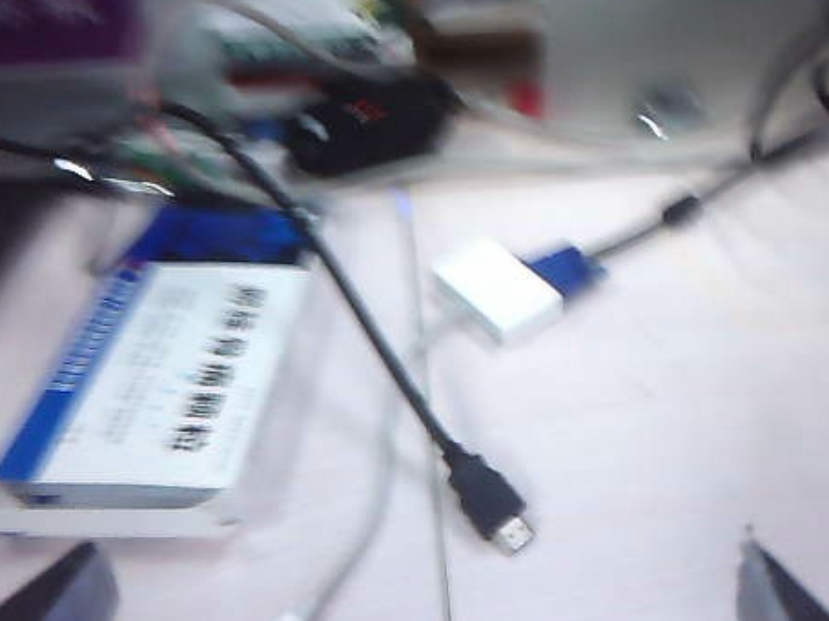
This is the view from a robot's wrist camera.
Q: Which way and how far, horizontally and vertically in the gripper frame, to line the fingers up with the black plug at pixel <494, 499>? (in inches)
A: It's 0.2 inches right and 6.6 inches down.
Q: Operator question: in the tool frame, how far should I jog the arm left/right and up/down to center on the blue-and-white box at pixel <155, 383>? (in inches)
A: You'd move 5.7 inches left and 6.1 inches down.
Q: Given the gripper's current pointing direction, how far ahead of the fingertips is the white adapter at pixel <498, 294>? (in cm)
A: 29.1 centimeters forward.
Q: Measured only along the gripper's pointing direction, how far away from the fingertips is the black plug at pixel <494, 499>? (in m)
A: Roughly 0.171 meters.
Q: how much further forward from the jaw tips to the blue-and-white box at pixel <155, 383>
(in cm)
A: About 22.5 centimeters along the axis.
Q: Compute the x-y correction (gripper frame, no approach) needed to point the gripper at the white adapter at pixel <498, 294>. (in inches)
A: It's 0.3 inches right and 5.9 inches down.
